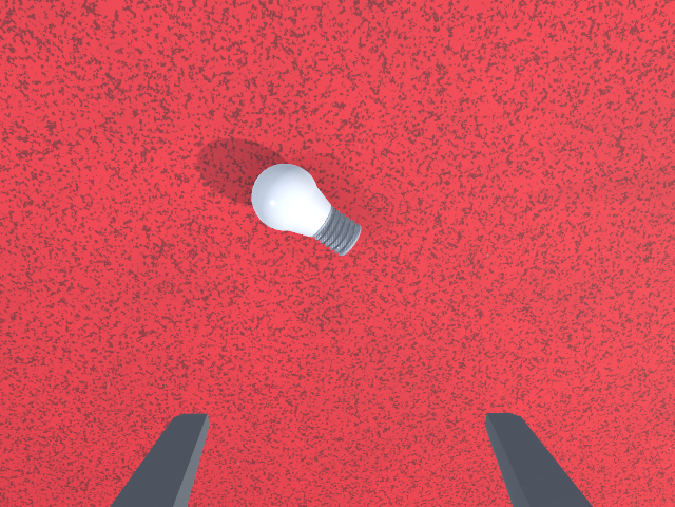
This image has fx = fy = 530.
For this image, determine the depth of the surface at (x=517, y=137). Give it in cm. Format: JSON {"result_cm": 23.7}
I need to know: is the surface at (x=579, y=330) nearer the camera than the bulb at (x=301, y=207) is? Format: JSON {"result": false}
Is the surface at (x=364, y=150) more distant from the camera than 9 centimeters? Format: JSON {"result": true}
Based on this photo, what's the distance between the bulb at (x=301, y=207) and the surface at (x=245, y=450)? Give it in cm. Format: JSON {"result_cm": 16.2}
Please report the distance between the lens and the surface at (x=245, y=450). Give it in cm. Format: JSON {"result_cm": 30.2}
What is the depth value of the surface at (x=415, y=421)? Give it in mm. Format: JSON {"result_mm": 301}
